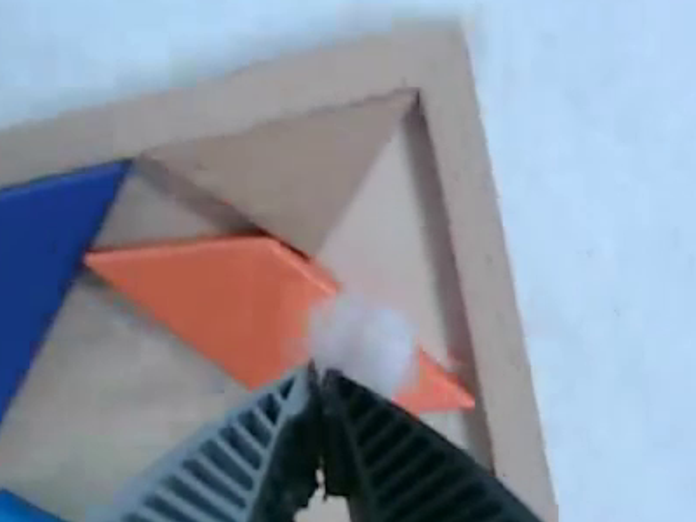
Point column 96, row 28 sits 14 cm from the camera.
Measured from the camera, point column 343, row 53 is 14 cm away.
The camera sees point column 244, row 272 at a depth of 15 cm.
